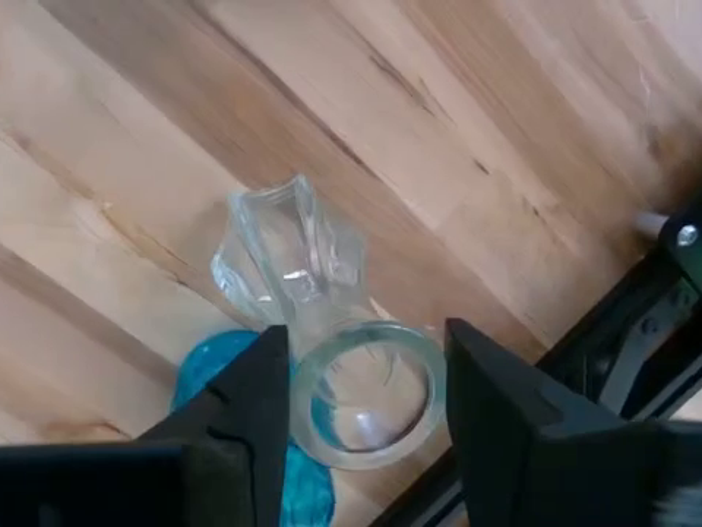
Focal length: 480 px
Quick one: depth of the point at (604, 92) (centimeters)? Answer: The point at (604, 92) sits about 23.0 centimeters away.
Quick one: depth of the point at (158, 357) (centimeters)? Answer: 22.1 centimeters from the camera.
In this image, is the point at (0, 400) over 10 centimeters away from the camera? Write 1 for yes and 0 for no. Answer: 1
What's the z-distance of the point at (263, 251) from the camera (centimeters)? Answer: Close to 21.3 centimeters.
